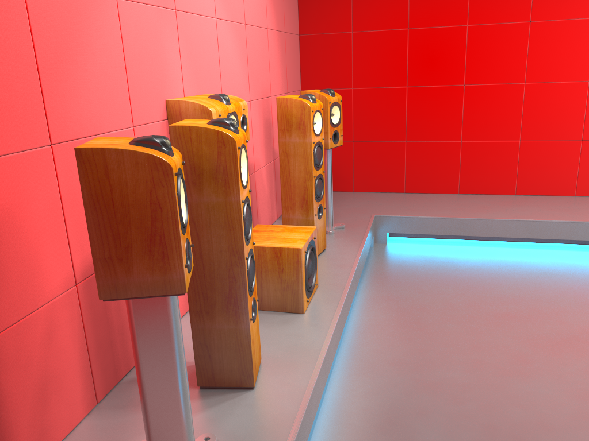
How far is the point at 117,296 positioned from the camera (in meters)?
1.35

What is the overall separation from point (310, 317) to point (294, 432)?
84 centimetres

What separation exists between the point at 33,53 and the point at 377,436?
1.89 meters

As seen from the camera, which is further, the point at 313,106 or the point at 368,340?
the point at 313,106

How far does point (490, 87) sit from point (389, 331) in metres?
2.68

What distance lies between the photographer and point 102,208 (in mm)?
1280

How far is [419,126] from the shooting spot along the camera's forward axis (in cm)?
474

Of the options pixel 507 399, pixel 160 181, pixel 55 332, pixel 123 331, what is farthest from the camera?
pixel 507 399

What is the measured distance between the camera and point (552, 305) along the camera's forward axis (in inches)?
123

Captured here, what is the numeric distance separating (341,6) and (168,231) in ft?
12.8

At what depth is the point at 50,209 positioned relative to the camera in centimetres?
168

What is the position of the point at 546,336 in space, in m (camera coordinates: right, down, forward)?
(1.37, 0.63, 2.78)

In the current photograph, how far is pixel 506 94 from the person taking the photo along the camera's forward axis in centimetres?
448

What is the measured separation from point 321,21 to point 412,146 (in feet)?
4.68

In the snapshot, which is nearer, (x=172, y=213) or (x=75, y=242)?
(x=172, y=213)

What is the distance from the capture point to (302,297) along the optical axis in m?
2.58

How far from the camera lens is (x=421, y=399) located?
2.31 m

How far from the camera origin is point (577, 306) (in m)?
3.10

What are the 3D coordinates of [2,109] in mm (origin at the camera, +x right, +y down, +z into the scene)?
(-845, -322, 1476)

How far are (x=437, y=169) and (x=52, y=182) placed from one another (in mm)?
3813

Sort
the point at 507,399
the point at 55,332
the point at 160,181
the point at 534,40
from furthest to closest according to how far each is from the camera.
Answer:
the point at 534,40 → the point at 507,399 → the point at 55,332 → the point at 160,181

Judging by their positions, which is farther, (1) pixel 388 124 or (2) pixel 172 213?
(1) pixel 388 124

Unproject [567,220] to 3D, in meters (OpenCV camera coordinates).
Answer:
(2.09, 0.00, 3.90)
